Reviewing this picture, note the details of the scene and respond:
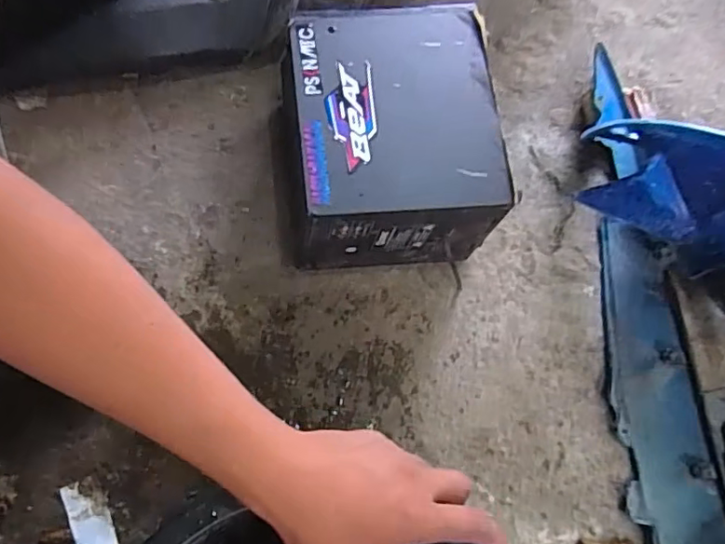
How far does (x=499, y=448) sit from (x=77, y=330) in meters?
0.542

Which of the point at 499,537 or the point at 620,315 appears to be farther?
the point at 620,315

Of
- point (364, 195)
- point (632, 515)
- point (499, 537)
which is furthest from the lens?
point (632, 515)

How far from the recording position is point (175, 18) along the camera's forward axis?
0.722 m

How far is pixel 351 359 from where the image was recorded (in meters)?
0.674

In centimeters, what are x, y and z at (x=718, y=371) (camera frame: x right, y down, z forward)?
(42.6, 12.6, 74.1)

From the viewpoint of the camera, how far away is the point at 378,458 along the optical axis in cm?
35.9

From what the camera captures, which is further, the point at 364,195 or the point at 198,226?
the point at 198,226

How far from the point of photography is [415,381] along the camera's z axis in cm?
67.6

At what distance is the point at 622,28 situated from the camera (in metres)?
0.922

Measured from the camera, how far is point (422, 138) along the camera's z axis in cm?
61.5

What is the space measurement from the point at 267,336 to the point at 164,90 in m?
0.366

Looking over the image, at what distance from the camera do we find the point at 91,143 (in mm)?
707

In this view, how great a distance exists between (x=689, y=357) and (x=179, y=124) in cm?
70.6

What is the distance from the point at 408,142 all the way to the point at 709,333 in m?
0.461

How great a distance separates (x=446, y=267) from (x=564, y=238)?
0.548ft

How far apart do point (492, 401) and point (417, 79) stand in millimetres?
379

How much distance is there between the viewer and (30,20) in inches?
24.27

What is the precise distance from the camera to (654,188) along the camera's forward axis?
0.696 meters

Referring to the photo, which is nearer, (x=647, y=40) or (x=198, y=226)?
(x=198, y=226)

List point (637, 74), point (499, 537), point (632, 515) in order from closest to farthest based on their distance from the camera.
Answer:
point (499, 537)
point (632, 515)
point (637, 74)

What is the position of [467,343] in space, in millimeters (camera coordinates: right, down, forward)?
(125, 91, 705)

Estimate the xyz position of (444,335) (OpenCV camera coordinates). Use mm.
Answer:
(97, 81, 703)
